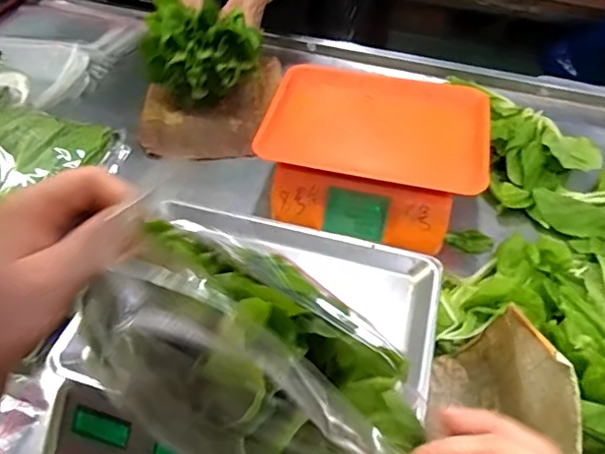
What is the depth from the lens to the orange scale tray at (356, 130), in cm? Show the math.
Opposite edges: (267, 108), (490, 145)
Actual size across the view ≈ 31.7 cm
Size in the image = √((490 − 267)² + (145 − 108)²) = 226 px
Focal length ≈ 560 px
Depth = focal length × actual size ÷ size in the image = 560 × 31.7 ÷ 226 = 78.5 cm
